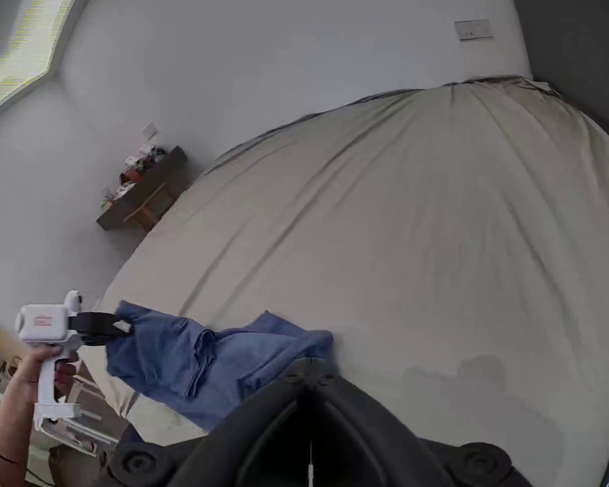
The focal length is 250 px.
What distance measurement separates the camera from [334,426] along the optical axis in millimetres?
67

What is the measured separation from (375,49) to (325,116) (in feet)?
1.435

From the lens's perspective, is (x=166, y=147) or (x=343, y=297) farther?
(x=166, y=147)

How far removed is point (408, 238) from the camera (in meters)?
0.387

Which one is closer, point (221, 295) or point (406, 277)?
point (406, 277)

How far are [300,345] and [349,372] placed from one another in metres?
0.070

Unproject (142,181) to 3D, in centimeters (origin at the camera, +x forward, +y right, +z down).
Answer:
(144.5, -111.1, -43.8)

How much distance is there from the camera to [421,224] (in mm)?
397

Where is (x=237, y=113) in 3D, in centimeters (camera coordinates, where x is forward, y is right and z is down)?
(138.7, -41.7, -81.8)

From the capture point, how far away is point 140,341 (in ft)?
1.181

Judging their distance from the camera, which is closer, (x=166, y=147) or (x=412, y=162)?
(x=412, y=162)

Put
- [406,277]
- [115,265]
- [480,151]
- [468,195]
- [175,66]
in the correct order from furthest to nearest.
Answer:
[115,265], [175,66], [480,151], [468,195], [406,277]

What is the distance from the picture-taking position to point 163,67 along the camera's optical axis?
1.203 meters

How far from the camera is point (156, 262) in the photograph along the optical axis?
835 mm

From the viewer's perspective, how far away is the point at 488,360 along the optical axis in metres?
0.205

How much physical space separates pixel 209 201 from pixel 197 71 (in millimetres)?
942

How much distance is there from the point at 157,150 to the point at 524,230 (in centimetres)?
220.9

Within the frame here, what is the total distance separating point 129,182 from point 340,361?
1.863 m

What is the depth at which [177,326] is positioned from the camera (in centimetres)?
37.6

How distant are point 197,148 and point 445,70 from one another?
1.667 meters

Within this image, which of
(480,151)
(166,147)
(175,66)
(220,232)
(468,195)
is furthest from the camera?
(166,147)

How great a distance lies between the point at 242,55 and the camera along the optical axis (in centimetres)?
109.7

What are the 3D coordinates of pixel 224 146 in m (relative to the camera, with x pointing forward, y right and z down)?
(1.602, -0.554, -0.684)
